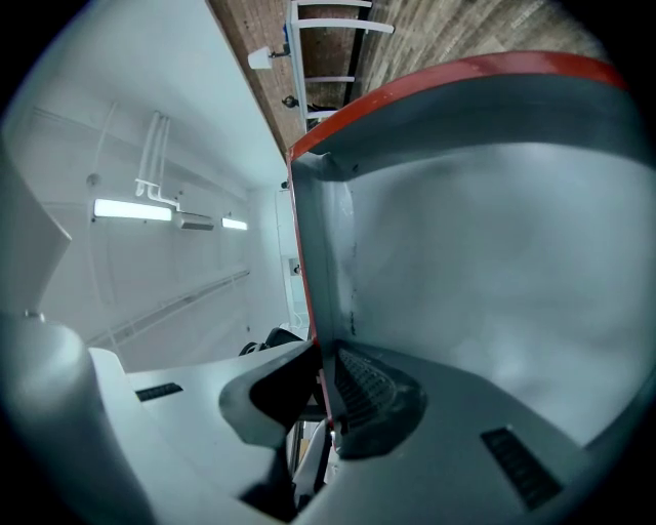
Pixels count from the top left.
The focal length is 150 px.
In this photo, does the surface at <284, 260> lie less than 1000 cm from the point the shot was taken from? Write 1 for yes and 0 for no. 1
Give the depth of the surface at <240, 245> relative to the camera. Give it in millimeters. 4770 mm
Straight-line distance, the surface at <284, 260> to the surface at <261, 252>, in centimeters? 86.1 cm
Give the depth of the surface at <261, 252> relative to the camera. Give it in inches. 203.6 in
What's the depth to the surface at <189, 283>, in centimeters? 258.8 cm
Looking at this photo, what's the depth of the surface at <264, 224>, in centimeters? 502.3 cm
